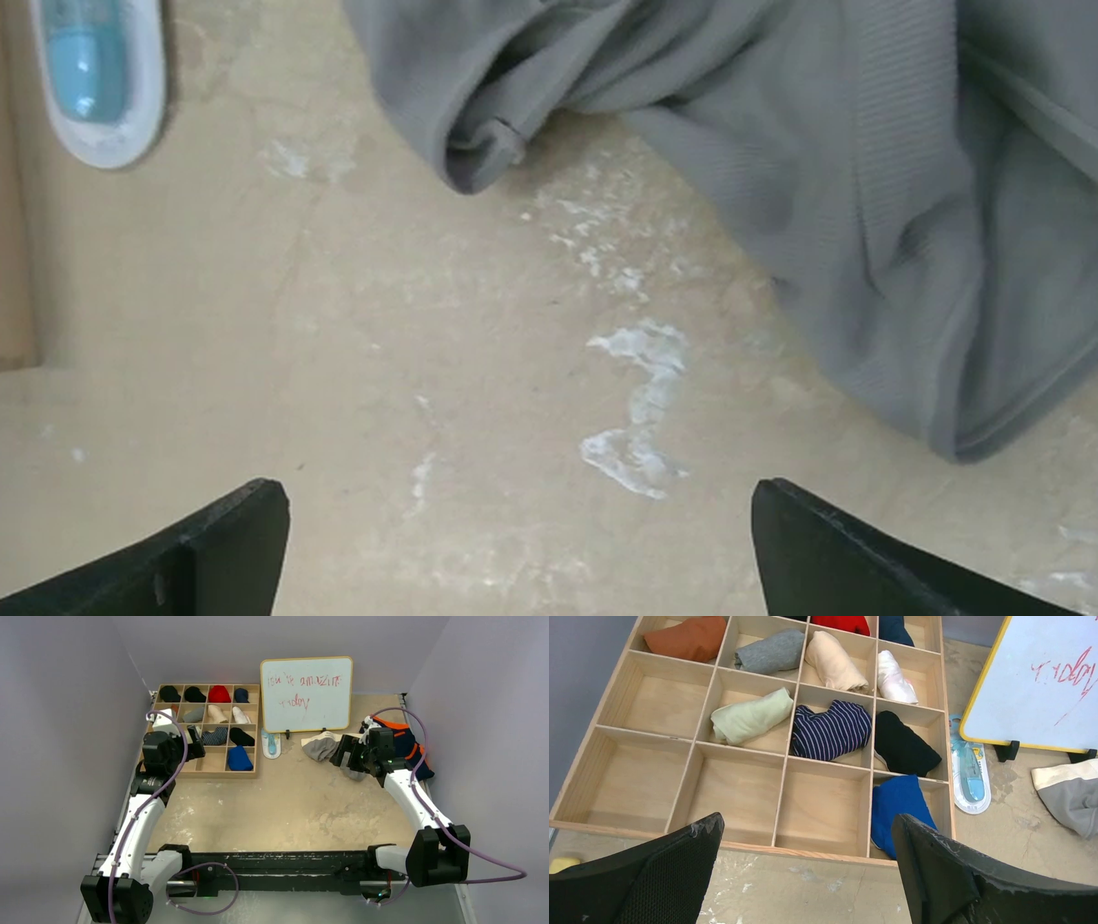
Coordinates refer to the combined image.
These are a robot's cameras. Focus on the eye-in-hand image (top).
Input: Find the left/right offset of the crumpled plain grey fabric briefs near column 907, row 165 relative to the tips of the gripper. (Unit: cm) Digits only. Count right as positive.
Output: +9.1
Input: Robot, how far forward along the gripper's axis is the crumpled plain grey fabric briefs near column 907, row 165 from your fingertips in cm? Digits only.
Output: 8.0
